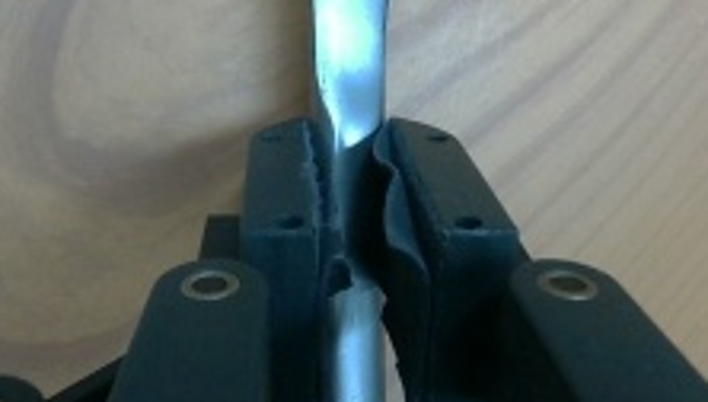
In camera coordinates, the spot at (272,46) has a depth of 4 inches.
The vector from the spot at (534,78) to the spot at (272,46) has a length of 2 inches.
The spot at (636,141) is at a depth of 5 inches.
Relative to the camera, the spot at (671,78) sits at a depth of 5 inches.
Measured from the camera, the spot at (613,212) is 5 inches away.
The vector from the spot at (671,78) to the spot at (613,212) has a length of 1 inch.
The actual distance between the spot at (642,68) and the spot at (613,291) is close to 3 inches.
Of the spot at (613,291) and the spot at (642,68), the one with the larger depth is the spot at (642,68).
